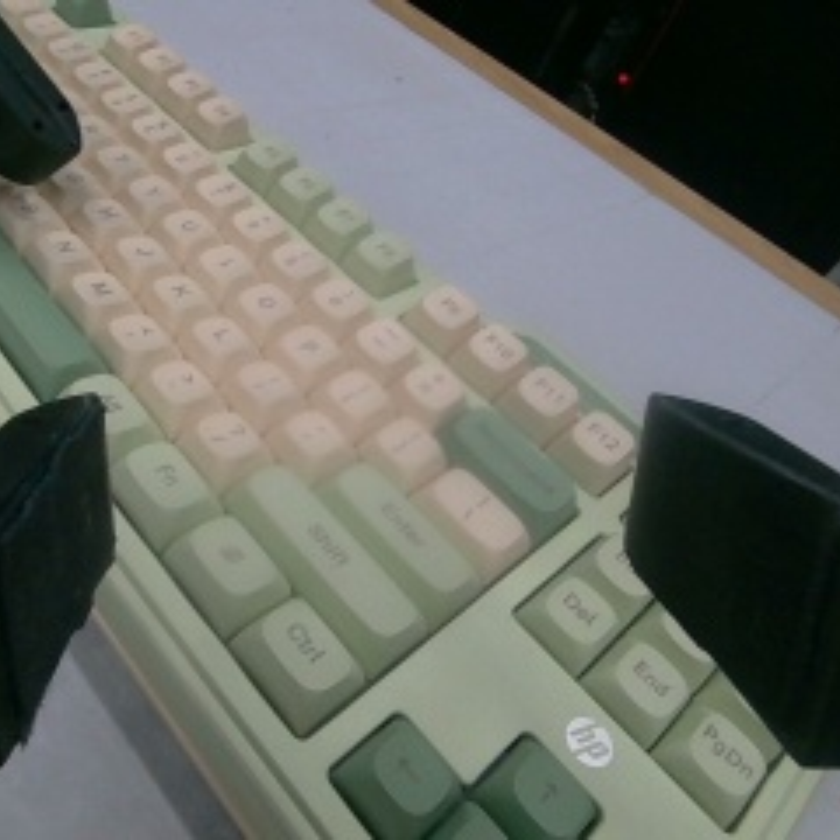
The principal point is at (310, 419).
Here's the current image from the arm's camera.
Q: Can you work out the 3D position of the green space bar relative to the camera? Please use x right, y down, z forward and give the numbers in centimetres.
A: (-6.6, -2.1, 18.3)
Q: What is the position of the Ctrl key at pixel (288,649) in centimetres, measured from the camera along the axes x right, y down, z forward?
A: (-0.4, 4.4, 14.5)
